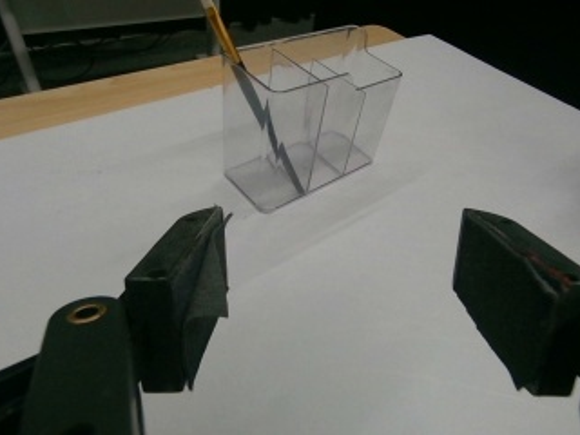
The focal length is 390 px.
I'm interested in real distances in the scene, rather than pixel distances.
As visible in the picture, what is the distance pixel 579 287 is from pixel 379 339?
18.5 centimetres

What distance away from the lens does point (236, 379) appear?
0.21 meters

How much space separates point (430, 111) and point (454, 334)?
0.28 metres

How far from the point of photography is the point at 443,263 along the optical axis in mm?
286

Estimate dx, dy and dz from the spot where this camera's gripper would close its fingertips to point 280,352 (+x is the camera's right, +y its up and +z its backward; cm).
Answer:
(-1.9, -6.9, -11.1)

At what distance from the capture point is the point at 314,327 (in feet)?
0.78

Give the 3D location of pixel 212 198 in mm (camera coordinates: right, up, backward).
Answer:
(-59, 15, -306)

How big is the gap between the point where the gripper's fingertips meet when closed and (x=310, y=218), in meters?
0.19

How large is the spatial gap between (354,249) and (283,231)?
0.175ft

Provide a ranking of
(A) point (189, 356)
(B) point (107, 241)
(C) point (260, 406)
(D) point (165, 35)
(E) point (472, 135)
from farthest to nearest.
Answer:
(D) point (165, 35), (E) point (472, 135), (B) point (107, 241), (C) point (260, 406), (A) point (189, 356)

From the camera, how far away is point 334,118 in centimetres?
27.5

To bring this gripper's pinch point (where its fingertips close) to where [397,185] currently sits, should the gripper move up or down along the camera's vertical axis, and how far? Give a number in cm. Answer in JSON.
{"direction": "up", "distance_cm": 3.5}

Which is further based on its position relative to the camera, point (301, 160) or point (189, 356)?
point (301, 160)

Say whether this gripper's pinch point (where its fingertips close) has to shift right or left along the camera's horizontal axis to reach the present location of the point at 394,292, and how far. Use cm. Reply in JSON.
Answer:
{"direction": "right", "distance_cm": 5.7}

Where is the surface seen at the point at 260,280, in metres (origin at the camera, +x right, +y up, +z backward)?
(-0.019, -0.041, -0.258)

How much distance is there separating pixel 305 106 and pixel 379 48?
0.36 metres

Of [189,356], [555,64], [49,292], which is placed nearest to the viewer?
[189,356]

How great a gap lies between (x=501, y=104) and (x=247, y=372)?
0.45m

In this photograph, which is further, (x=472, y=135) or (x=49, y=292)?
(x=472, y=135)

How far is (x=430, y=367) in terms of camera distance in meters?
0.23

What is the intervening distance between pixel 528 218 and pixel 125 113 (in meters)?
0.37

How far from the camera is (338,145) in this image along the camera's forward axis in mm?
301

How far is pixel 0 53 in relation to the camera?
1668 mm

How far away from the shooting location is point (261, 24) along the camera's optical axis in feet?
7.52

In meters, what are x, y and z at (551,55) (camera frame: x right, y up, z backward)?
(0.506, 0.314, -0.738)

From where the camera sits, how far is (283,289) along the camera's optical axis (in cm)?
25.5
